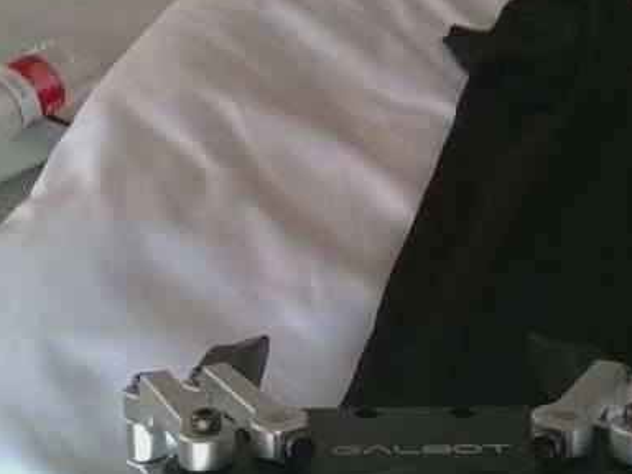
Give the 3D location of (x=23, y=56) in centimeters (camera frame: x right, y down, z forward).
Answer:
(-29.4, -18.3, 66.9)

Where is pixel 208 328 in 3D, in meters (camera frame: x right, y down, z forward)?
(-0.044, 0.037, 0.274)

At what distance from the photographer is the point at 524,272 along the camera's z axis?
330 millimetres

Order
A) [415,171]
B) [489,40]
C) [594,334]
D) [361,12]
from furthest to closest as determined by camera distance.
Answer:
[361,12]
[489,40]
[415,171]
[594,334]

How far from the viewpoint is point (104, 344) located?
10.24 inches

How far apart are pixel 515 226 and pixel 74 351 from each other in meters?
0.230

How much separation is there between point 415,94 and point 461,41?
3.98 inches

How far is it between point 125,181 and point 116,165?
1.5 cm

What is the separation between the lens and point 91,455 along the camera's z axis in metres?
0.231

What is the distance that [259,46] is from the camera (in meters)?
0.480

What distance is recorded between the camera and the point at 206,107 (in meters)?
0.391

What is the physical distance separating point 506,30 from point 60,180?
41.0 cm

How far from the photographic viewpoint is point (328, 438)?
0.464ft

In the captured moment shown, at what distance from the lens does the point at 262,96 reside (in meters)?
0.413

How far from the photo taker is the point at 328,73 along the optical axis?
472mm

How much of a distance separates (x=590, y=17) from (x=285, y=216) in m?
0.425

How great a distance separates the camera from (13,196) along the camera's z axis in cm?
58.7

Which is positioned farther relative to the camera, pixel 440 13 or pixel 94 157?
pixel 440 13

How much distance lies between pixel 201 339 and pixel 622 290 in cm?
22.1

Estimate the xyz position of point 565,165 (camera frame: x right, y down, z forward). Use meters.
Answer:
(0.160, -0.046, 0.404)

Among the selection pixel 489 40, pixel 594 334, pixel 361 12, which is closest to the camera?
pixel 594 334

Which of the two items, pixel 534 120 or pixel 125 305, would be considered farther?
pixel 534 120

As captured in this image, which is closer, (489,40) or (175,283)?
(175,283)
